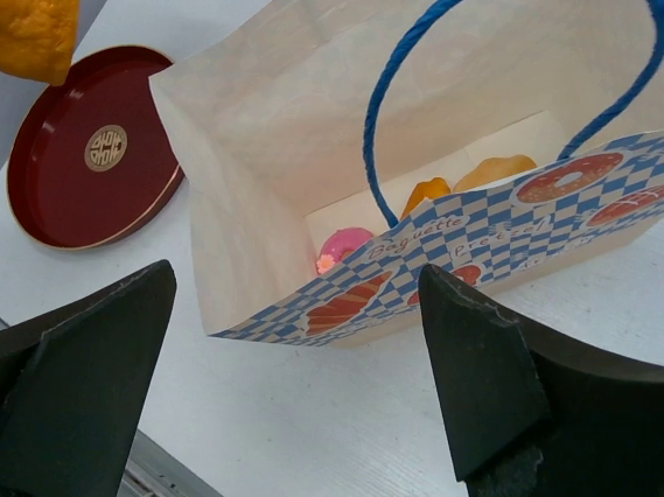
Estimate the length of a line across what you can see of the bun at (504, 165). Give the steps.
Real size ≈ 6.8 cm
Edge pixels: (458, 180), (529, 157)
Size in the image = √((529 − 458)² + (180 − 157)²) = 75 px
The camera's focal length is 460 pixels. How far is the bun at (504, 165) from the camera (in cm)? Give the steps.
Depth = focal length × real size ÷ size in the image = 460 × 6.8 ÷ 75 = 41.7 cm
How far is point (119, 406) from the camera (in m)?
0.11
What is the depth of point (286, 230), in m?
0.42
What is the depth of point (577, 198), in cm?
23.1
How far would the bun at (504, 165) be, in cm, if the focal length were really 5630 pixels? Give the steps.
Depth = focal length × real size ÷ size in the image = 5630 × 6.8 ÷ 75 = 510.5 cm
